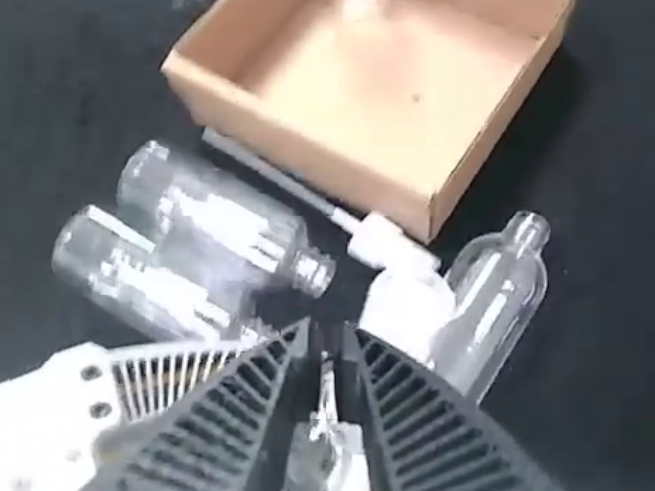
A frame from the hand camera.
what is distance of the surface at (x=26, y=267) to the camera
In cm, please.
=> Approximately 32.8 centimetres
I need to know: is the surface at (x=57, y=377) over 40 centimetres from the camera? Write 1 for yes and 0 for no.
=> 0
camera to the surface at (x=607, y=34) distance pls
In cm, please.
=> Approximately 32.6 centimetres
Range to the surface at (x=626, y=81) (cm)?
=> Approximately 31.6 centimetres
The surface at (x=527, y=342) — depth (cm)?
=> Approximately 28.2 centimetres
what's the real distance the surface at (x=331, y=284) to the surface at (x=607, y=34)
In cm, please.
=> Approximately 19.5 centimetres
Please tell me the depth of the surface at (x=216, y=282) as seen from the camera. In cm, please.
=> Approximately 28.1 centimetres
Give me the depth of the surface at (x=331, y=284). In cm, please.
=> Approximately 30.3 centimetres
